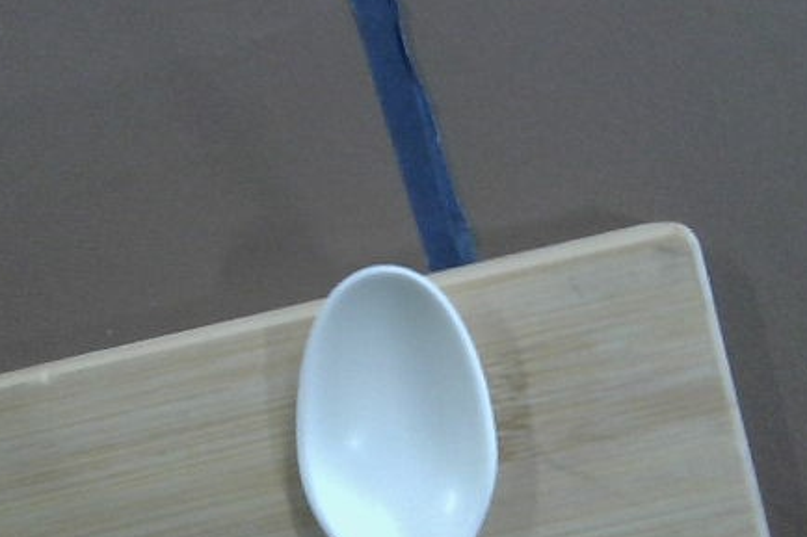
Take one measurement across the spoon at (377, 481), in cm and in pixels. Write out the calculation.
Physical span ≈ 3.2 cm
Opposite edges: (302, 481), (495, 481)
Span in pixels = 495 - 302 = 193 px
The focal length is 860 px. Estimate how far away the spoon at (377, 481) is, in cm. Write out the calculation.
Distance from the camera = focal length · physical span / span in pixels = 860 · 3.2 / 193 = 14.3 cm
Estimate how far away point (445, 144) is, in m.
0.171
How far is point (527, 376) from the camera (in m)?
0.154
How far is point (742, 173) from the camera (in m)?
0.170
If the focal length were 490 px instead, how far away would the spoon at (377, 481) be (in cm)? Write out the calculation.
Distance from the camera = focal length · physical span / span in pixels = 490 · 3.2 / 193 = 8.1 cm
